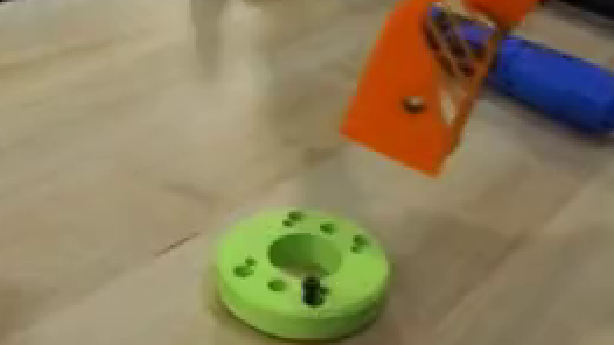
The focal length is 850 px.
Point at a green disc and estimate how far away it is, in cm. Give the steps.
Pixel: (302, 264)
Edges: (215, 275), (388, 275)
Size in the image = 388 - 215 = 173 px
Real size ~ 8.5 cm
Depth = focal length * real size / size in the image = 850 * 8.5 / 173 = 41.8 cm
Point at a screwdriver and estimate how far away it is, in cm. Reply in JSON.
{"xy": [552, 80], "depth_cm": 61.7}
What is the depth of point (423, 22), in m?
0.296
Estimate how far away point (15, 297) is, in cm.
40.7
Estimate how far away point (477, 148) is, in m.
0.589
